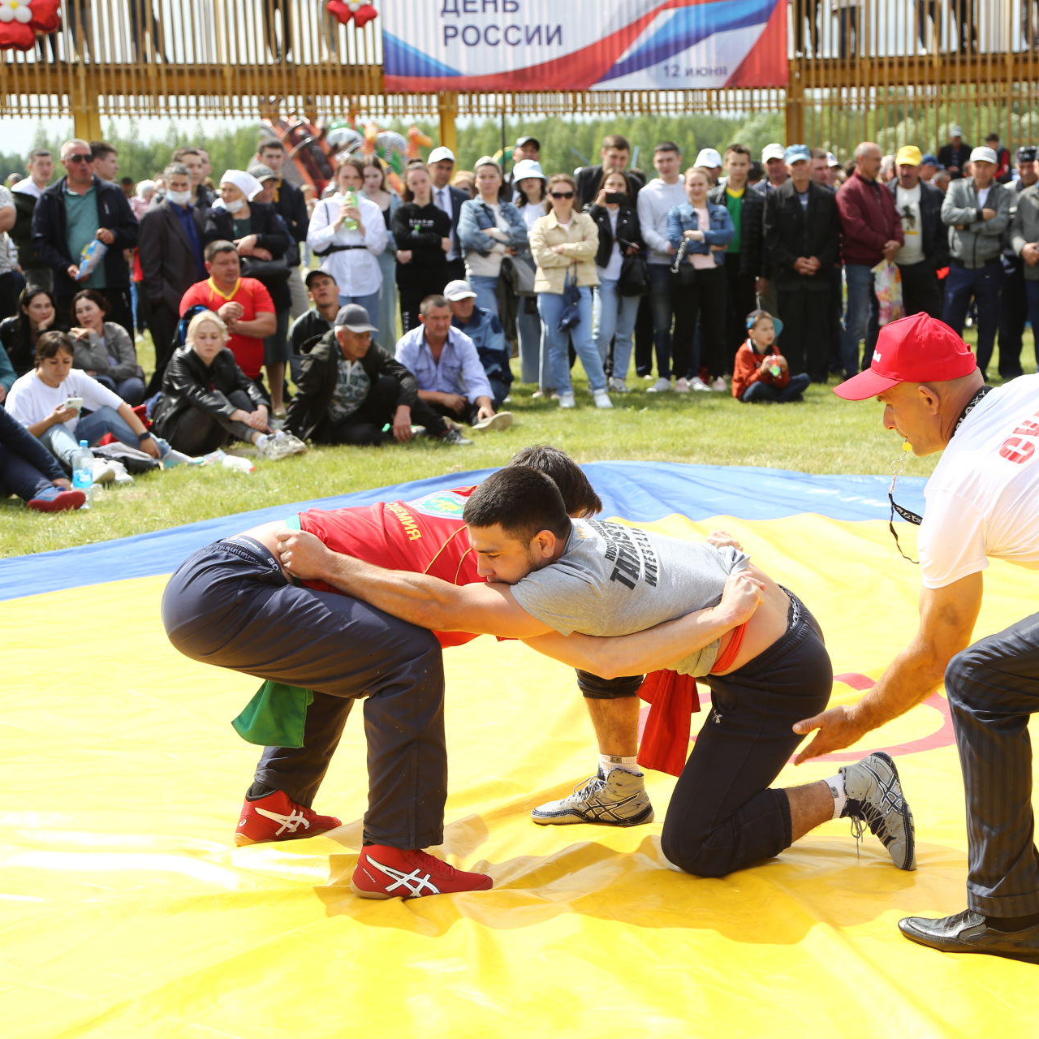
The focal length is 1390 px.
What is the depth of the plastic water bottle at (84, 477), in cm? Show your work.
Opposite edges: (79, 441), (89, 507)
True span ≈ 37.3 cm
Apparent span = √((89 - 79)² + (507 - 441)²) = 67 px
Depth = focal length × true span / apparent span = 1390 × 37.3 / 67 = 773.8 cm
